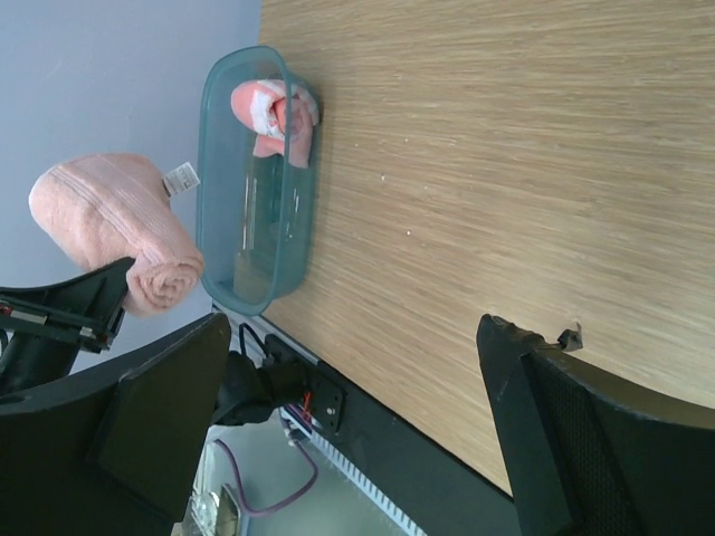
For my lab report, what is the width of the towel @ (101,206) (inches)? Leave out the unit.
4.7

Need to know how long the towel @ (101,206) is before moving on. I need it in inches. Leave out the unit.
7.5

